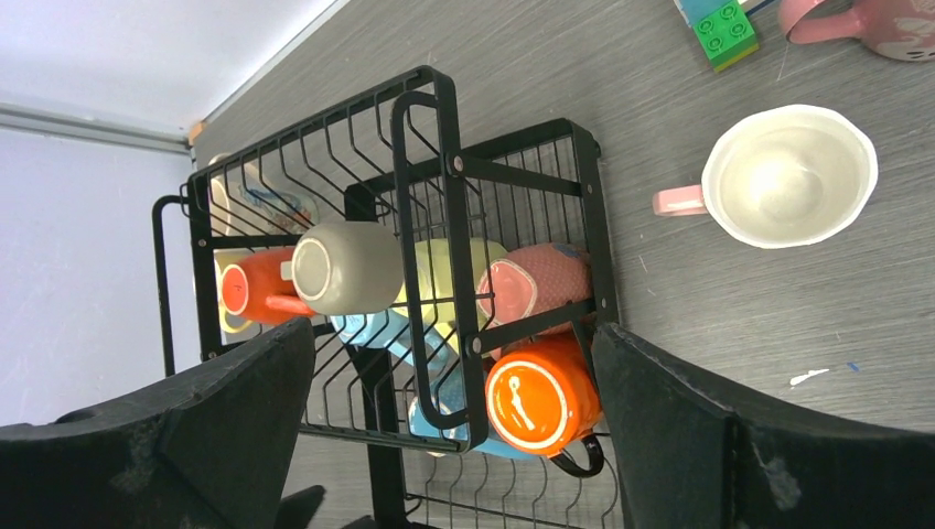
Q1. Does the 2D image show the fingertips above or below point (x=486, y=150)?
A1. below

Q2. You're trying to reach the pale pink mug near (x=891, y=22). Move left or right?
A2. right

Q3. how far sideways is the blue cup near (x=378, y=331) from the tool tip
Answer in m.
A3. 0.074 m to the left

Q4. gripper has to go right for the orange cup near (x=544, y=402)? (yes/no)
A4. yes

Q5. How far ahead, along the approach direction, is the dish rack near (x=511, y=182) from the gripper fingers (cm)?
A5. 14.8 cm

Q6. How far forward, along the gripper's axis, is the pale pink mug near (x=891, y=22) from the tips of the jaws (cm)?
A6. 21.0 cm

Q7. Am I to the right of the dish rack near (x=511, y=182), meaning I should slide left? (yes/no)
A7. no

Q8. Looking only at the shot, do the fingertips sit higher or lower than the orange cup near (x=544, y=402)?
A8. higher

